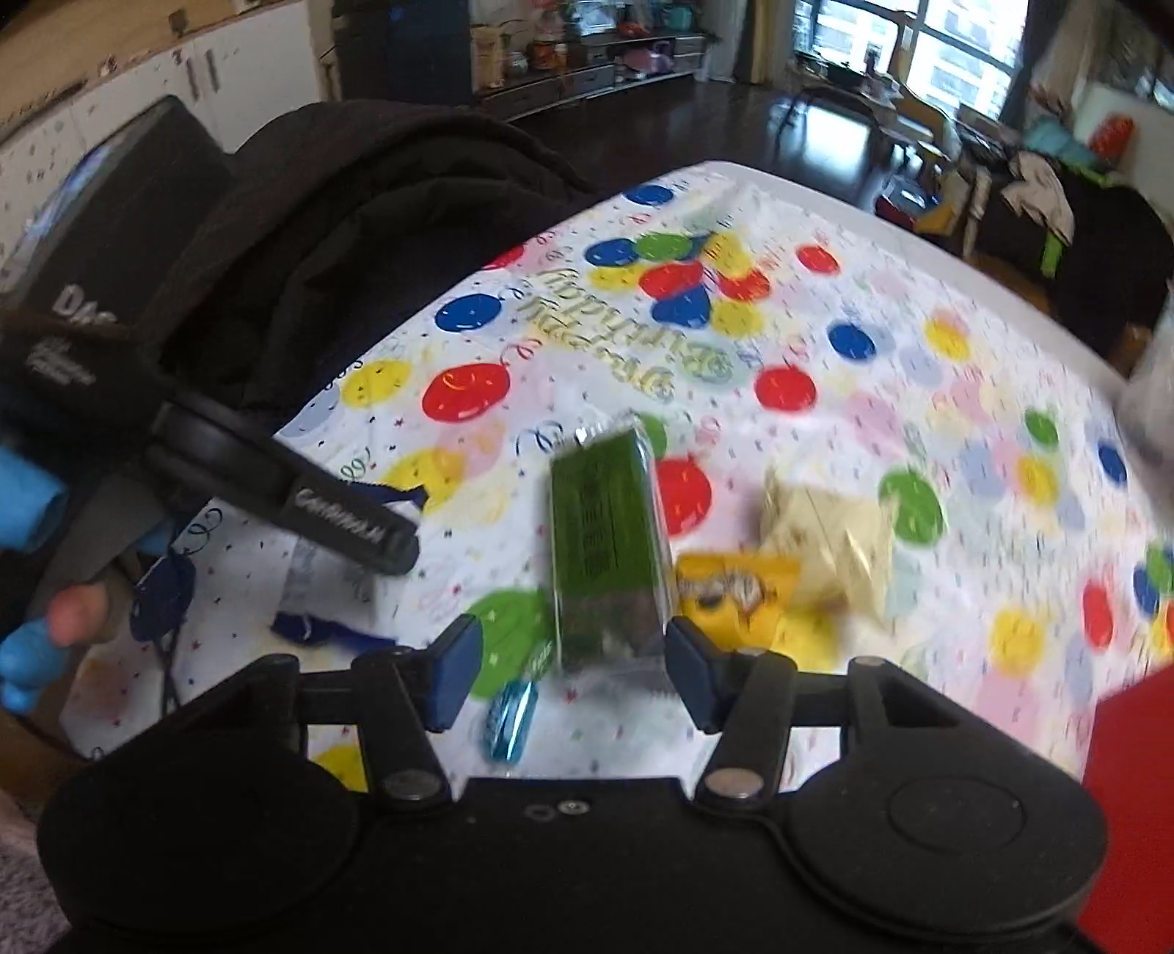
Prompt: From the viewpoint of someone looking out from the camera, is the blurred white packet located at column 323, row 580 on their left or right?
Response: left

Prompt: From the camera's viewpoint, on which side of the yellow packet located at column 734, row 588 is the blurred white packet located at column 323, row 580 not located: right or left?
Response: right

Prompt: Which way should the camera turn, left or right, for the pale cream packet located at column 830, row 536 to still be visible after whatever is at the centre of the current view has left the frame?
Response: right

